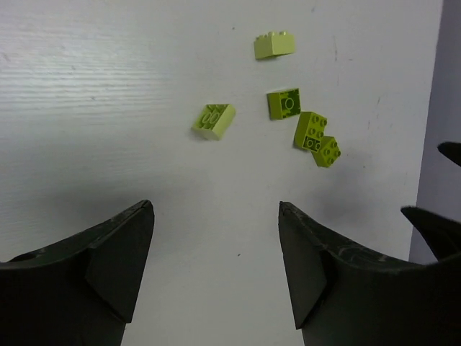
Input: Along the gripper's pointing direction, how far is the fingertip plane from the lime brick at column 215, row 119?
Output: 14.2 centimeters.
